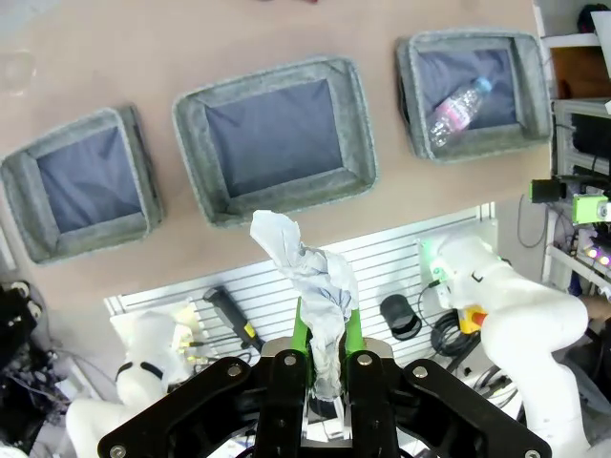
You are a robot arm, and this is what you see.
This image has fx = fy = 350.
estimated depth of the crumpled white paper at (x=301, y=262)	13.0 centimeters
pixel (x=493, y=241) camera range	84.4 centimeters
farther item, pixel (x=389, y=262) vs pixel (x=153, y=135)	pixel (x=389, y=262)
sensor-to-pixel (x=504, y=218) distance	170.4 centimeters
